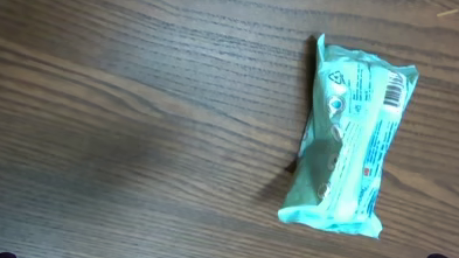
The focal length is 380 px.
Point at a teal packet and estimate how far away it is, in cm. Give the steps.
Location: (349, 140)
Endpoints: (330, 231), (368, 53)
Size in pixels = √((368 - 330)² + (231 - 53)²) = 182 px
Physical size ≈ 12.4 cm
Depth = focal length × physical size / size in pixels = 380 × 12.4 / 182 = 25.9 cm
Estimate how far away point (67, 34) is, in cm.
22.0
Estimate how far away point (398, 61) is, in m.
0.28
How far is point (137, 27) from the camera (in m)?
0.23
